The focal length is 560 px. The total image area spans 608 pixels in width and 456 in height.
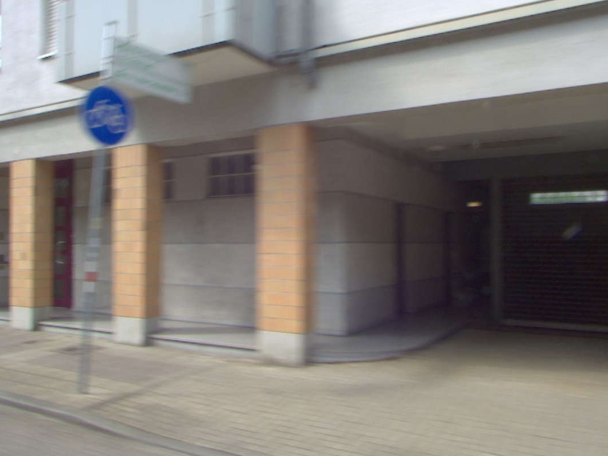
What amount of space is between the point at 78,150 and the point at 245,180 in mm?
2693

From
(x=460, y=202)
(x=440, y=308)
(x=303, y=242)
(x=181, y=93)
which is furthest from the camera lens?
(x=460, y=202)

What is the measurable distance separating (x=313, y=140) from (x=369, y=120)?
0.77 m

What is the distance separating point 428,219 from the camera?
1135 cm

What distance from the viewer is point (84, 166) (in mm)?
10528

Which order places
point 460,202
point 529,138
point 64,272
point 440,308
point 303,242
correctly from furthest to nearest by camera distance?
1. point 460,202
2. point 64,272
3. point 440,308
4. point 529,138
5. point 303,242

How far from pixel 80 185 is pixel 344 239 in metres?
5.64

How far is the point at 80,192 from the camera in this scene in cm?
1051

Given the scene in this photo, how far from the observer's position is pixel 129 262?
802 centimetres

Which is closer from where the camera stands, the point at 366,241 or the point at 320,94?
the point at 320,94

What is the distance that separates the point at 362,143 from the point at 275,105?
6.64 ft

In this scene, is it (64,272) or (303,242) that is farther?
(64,272)

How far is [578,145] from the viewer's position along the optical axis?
31.8 feet

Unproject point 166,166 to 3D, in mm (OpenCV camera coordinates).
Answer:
(-2390, -1025, 9561)

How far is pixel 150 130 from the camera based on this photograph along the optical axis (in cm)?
789

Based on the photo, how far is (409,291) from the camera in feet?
34.6

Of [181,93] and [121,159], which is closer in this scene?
[181,93]

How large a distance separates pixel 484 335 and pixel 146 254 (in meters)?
5.22

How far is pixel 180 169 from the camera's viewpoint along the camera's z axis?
9290mm

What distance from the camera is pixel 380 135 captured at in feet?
28.3

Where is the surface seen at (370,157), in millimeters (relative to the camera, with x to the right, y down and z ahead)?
(1013, -1049, 8740)

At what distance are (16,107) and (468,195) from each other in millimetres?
10347

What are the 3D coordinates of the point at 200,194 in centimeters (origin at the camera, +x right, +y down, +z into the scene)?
(-170, -52, 909)
